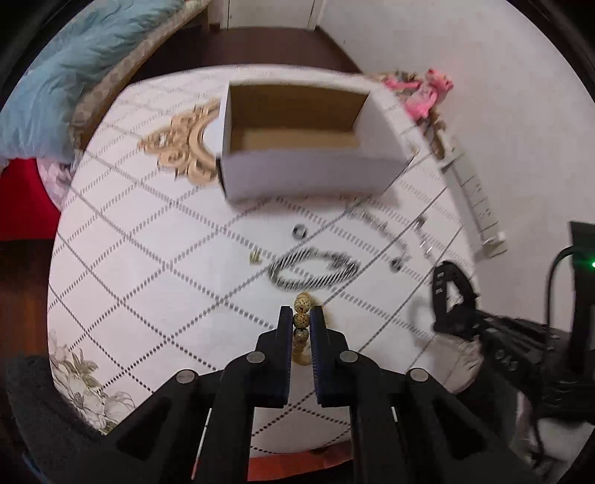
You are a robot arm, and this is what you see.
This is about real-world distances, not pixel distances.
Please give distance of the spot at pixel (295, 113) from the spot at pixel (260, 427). Estimated: 34.4 centimetres.
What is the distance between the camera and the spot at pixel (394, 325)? Approximately 20.8 centimetres.
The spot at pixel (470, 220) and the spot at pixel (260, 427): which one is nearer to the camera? It looks like the spot at pixel (260, 427) is nearer.
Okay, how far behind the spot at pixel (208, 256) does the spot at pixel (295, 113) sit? 5.3 centimetres behind.
